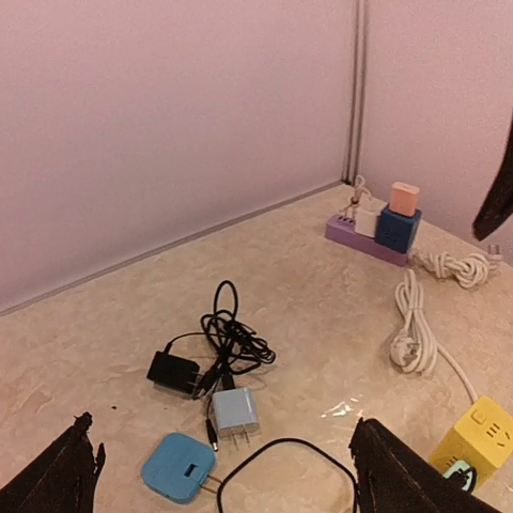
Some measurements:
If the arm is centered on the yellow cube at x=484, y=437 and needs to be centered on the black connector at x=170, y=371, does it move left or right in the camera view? left
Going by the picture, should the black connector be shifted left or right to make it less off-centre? right
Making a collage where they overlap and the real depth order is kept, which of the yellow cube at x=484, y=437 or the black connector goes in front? the yellow cube
